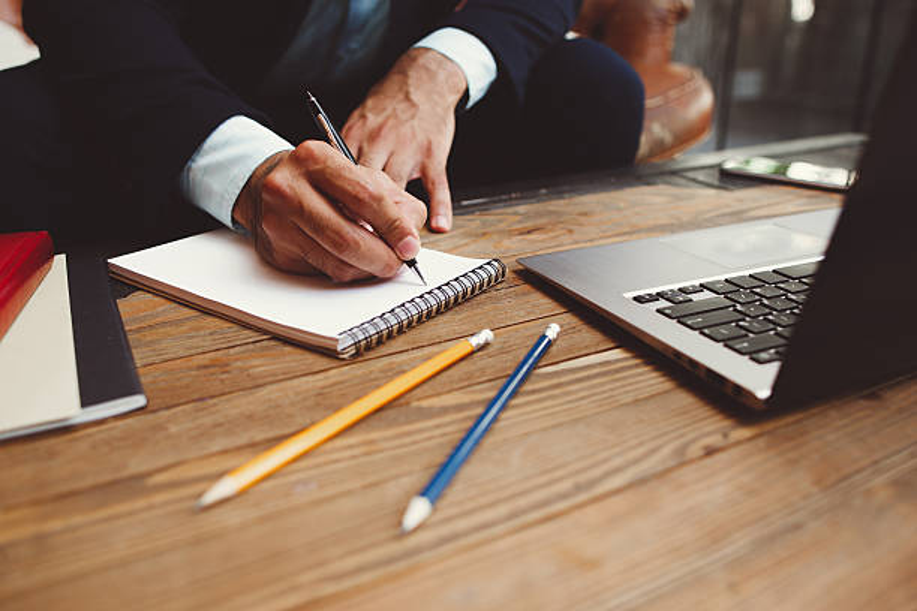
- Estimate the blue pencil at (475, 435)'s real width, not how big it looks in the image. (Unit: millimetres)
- 7 mm
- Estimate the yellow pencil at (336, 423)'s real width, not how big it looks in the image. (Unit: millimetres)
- 8 mm
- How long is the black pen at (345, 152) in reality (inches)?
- 5.8 in
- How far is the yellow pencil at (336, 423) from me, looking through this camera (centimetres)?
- 32.0 cm
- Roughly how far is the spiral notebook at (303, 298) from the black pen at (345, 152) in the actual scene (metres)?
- 0.125 m
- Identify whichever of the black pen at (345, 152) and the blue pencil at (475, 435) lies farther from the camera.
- the black pen
